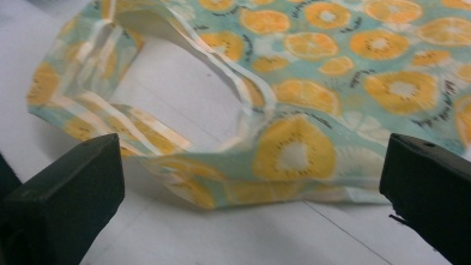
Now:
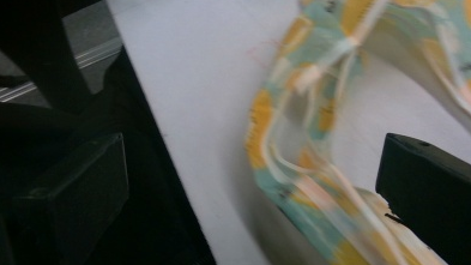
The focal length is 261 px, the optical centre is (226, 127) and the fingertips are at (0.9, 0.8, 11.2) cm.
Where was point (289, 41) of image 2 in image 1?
[64, 29]
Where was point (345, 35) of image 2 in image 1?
[102, 18]
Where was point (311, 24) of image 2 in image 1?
[80, 16]
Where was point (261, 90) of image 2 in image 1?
[43, 62]
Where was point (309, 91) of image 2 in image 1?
[87, 60]
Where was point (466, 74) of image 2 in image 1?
[198, 31]
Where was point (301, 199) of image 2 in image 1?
[51, 105]
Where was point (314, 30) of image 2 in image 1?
[81, 19]
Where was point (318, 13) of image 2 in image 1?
[89, 10]
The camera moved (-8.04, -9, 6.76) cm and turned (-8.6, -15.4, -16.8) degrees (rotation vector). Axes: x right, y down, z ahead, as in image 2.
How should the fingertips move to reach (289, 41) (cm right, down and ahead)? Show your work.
Same point in image 1: (64, 29)
Lens distortion: small
Corrected for the turn = (64, 29) rotated by (8.6, 15.4, 16.8) degrees = (178, -38)
Parallax in x = 178 - 289 = -111 px
Pixels from centre = 178 - 226 = -48 px
Depth = (focal length * move right - pixels from centre * move ahead) / parallax = (261 * (-8.04) - (-48) * 6.76) / (-111) = (-2098.44 - (-324.48)) / (-111) = -1773.96 / (-111) = 16.0 cm
Right of the camera = (x - centre x) * depth / focal length = (289 - 226) * 16.0 / 261 = 3.9 cm
Down from the camera = (y - centre y) * depth / focal length = (41 - 127) * 16.0 / 261 = -5.3 cm
From the fingertips = (right, down, depth) - fingertips = (3.9, -5.3, 16.0) - (0.9, 0.8, 11.2) = (3.0, -6.1, 4.8) cm
Between the fingers? no
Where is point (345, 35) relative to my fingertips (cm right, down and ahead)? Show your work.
Same point in image 1: (102, 18)
Lens distortion: small
Corrected for the turn = (102, 18) rotated by (8.6, 15.4, 16.8) degrees = (214, -44)
Parallax in x = 214 - 345 = -131 px
Pixels from centre = 214 - 226 = -12 px
Depth = (focal length * move right - pixels from centre * move ahead) / parallax = (261 * (-8.04) - (-12) * 6.76) / (-131) = (-2098.44 - (-81.12)) / (-131) = -2017.32 / (-131) = 15.4 cm
Right of the camera = (x - centre x) * depth / focal length = (345 - 226) * 15.4 / 261 = 7.0 cm
Down from the camera = (y - centre y) * depth / focal length = (35 - 127) * 15.4 / 261 = -5.4 cm
From the fingertips = (right, down, depth) - fingertips = (7.0, -5.4, 15.4) - (0.9, 0.8, 11.2) = (6.1, -6.2, 4.2) cm
Between the fingers? no
